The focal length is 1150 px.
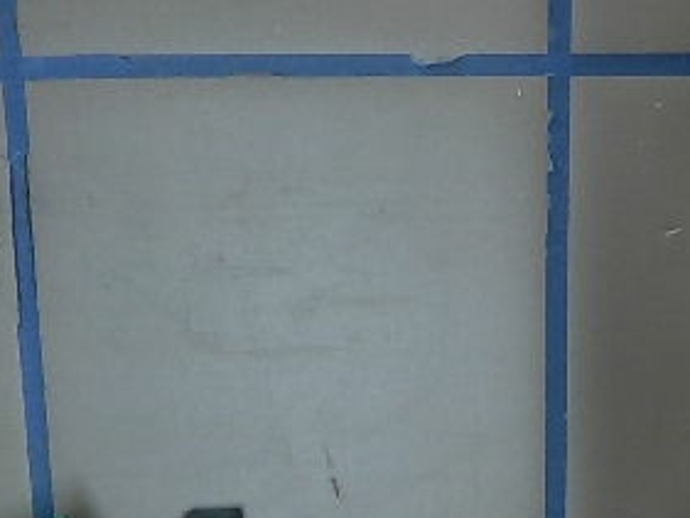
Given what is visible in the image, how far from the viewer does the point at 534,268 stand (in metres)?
0.504

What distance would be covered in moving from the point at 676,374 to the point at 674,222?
0.070 metres

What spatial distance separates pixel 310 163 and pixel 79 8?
0.118 meters

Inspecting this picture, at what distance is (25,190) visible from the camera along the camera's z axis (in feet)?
1.749

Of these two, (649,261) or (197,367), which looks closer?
(649,261)

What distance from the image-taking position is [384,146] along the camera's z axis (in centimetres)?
50.5

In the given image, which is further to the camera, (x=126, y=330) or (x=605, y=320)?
(x=126, y=330)

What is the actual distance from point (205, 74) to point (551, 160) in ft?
0.508

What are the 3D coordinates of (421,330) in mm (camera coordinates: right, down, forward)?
(34, 32, 517)

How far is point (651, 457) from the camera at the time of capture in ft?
1.678

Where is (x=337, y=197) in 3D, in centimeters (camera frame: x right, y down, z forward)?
(-0.3, -2.7, 51.2)

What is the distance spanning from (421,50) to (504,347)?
137mm

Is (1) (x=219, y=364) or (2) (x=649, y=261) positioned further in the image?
(1) (x=219, y=364)

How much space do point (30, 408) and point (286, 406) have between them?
0.385 feet

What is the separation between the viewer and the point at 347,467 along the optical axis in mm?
534

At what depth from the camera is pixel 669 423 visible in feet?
1.665

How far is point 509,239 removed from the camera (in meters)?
0.504

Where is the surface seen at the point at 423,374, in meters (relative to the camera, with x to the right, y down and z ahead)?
(0.036, 0.052, 0.521)

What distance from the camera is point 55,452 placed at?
55.4cm

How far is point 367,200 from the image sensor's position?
1.675 feet

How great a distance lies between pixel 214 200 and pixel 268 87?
5.6 cm
